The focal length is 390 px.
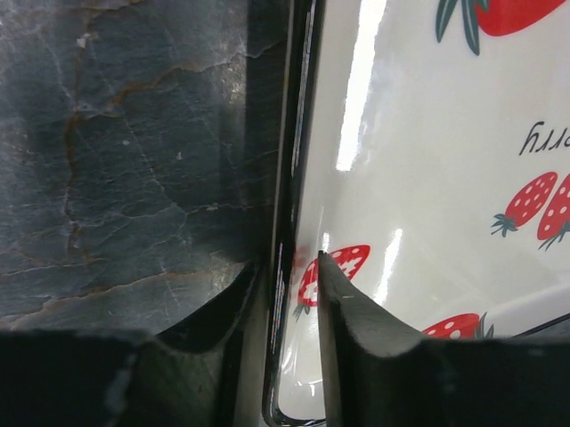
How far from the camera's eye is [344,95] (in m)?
0.122

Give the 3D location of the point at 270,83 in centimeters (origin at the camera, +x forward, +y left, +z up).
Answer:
(11.2, 0.4, 3.8)

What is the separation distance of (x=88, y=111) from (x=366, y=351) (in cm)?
8.7

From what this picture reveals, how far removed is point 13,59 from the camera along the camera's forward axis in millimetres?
86

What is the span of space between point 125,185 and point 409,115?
9.7 cm

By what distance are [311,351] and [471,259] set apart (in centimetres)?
10.1

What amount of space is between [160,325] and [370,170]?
0.325 feet

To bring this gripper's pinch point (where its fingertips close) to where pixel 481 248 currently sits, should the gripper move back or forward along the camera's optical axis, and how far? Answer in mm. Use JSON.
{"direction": "forward", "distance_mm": 57}

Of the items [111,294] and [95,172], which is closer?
[95,172]

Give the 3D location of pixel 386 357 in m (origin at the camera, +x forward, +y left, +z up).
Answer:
(0.042, -0.011, -0.016)

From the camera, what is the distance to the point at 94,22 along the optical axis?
0.088m

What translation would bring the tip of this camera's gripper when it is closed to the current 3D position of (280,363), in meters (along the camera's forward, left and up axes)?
(0.032, 0.005, -0.052)

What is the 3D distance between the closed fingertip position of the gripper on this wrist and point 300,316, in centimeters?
3.6

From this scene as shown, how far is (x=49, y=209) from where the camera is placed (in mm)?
108

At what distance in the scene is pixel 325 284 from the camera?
0.391ft

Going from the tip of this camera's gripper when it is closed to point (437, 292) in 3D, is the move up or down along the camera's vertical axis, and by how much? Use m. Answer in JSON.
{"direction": "down", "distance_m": 0.026}

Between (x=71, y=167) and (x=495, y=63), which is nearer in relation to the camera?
(x=71, y=167)

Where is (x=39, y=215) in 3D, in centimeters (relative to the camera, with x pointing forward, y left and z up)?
(10.8, 6.7, -0.1)

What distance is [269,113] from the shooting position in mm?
117

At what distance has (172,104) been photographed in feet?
0.343

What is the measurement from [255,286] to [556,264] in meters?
0.249

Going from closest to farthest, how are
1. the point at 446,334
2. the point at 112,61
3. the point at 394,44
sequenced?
the point at 112,61
the point at 394,44
the point at 446,334

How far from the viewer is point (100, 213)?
0.114 meters

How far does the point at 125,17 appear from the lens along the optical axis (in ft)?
0.293

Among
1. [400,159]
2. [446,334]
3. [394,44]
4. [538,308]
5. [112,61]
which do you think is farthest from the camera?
[538,308]

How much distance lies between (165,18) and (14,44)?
0.106ft
